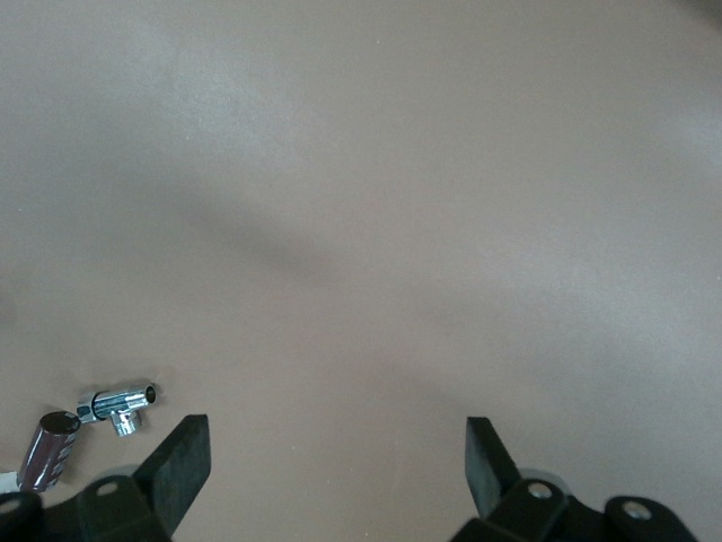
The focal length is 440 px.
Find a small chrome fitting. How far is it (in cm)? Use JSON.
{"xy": [119, 405], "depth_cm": 35.5}
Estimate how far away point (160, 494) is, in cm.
11.8
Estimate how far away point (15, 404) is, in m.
0.379
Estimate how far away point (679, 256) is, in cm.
33.0
